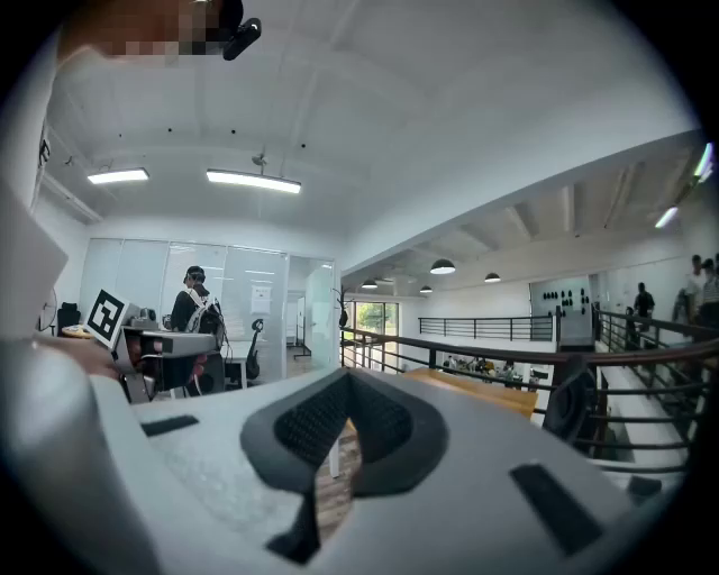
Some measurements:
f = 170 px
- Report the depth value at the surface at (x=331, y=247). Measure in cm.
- Somewhere near 343.5 centimetres.
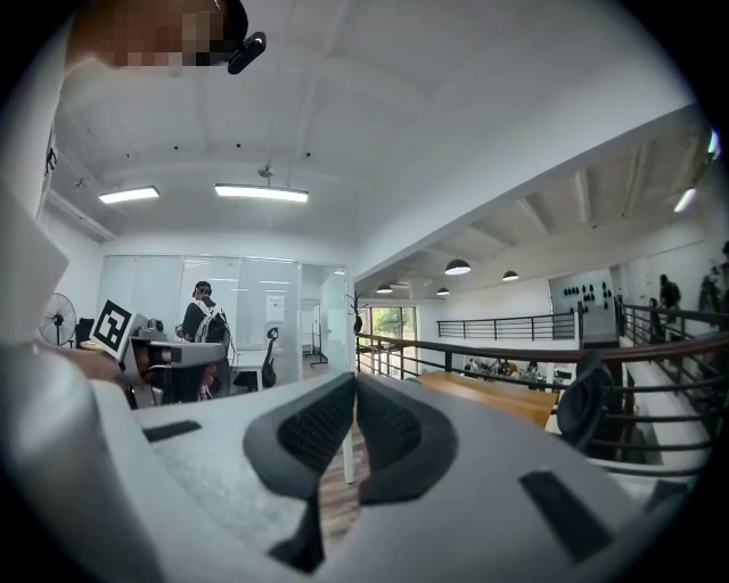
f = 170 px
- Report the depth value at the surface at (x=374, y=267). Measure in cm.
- Somewhere near 292.4 centimetres.
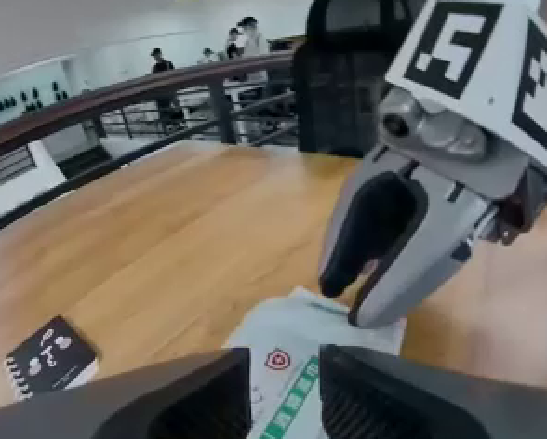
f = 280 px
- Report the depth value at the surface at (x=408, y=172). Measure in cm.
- Somewhere near 16.8 centimetres.
